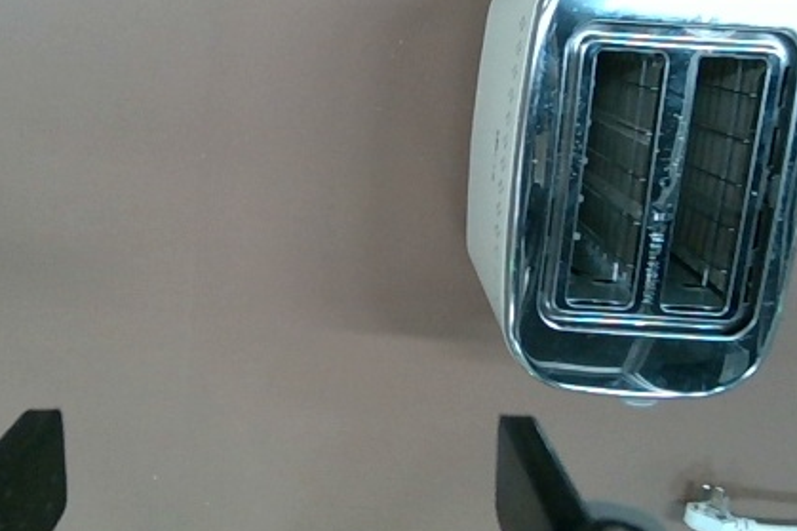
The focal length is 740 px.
The up/down move of the end effector in its own frame that lines it up with the toaster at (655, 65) is eight centimetres up.
Projected onto the approach axis, the distance from the fingertips to the toaster comes to twenty-three centimetres.
The horizontal offset in the image from the tool tip to the toaster is eighteen centimetres to the right.
